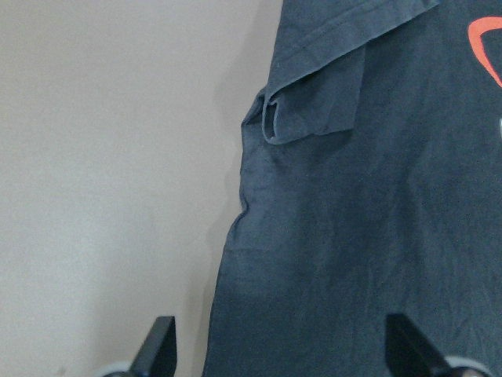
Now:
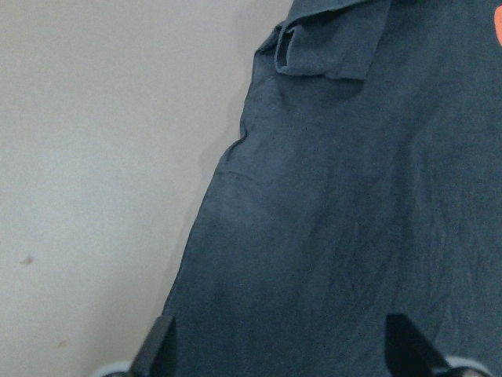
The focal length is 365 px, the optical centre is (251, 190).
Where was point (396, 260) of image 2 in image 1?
[414, 295]
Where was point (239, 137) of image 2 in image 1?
[241, 211]
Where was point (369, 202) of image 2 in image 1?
[377, 245]
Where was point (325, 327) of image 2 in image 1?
[356, 374]
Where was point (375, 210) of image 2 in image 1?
[385, 251]
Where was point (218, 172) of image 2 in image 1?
[227, 250]
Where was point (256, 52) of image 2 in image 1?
[243, 123]
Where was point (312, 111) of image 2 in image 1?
[307, 169]
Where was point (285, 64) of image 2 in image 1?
[273, 134]
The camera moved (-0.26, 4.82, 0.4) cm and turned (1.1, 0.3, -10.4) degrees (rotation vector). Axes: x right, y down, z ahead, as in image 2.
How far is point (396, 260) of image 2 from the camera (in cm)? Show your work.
In image 1: (414, 295)
Lens distortion: small
With the camera's turn undone = (414, 295) rotated by (-1.1, -0.3, 10.4) degrees = (390, 330)
Disparity in y = 330 - 260 = 70 px
Pixels from centre = 330 - 190 = 140 px
Depth = (focal length * move down - pixels from centre * move ahead) / disparity = (365 * 4.82 - 140 * 0.4) / 70 = (1759.3 - 56) / 70 = 1703.3 / 70 = 24.3 cm
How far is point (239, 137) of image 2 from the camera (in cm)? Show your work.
In image 1: (241, 211)
Lens distortion: small
With the camera's turn undone = (241, 211) rotated by (-1.1, -0.3, 10.4) degrees = (235, 216)
Disparity in y = 216 - 137 = 79 px
Pixels from centre = 216 - 190 = 26 px
Depth = (focal length * move down - pixels from centre * move ahead) / disparity = (365 * 4.82 - 26 * 0.4) / 79 = (1759.3 - 10.4) / 79 = 1748.9 / 79 = 22.1 cm
